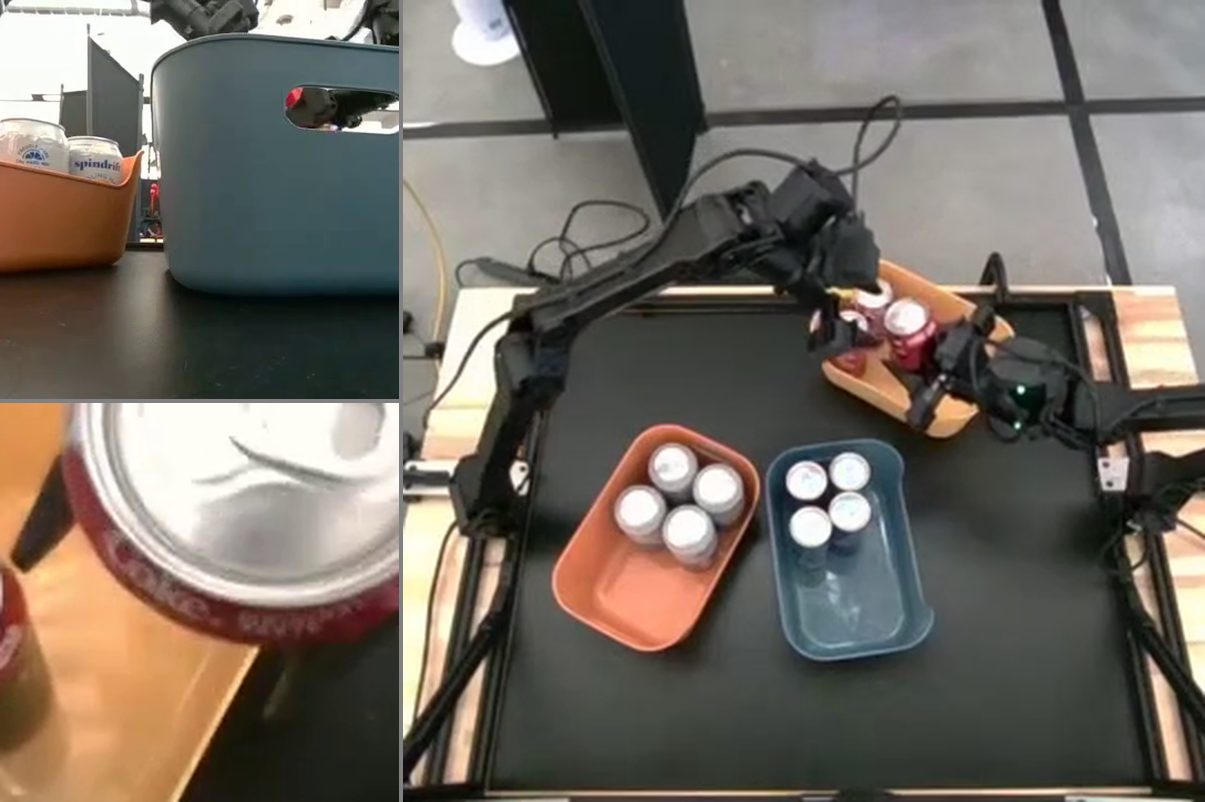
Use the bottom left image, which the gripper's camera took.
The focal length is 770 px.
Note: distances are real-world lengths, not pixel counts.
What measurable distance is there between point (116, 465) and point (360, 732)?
0.287 metres

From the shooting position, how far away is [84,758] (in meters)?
0.359

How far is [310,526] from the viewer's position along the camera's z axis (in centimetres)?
12.1

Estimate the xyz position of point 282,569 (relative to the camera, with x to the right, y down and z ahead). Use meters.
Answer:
(0.013, -0.005, 0.121)

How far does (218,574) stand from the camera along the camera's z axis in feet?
0.395

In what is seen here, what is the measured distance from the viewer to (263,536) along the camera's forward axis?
0.121 meters

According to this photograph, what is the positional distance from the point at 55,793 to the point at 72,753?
0.019 metres

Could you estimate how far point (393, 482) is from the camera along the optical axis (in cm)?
12.1

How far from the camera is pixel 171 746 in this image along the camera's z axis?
361 millimetres

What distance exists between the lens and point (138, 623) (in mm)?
386

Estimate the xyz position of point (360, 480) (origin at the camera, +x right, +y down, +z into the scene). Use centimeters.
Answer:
(2.5, -1.9, 11.9)

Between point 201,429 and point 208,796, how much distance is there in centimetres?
26.8

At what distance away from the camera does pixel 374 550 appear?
12.1cm

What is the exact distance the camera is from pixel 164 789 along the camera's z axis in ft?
1.113

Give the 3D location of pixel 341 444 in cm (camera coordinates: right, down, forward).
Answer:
(2.2, -2.5, 12.1)
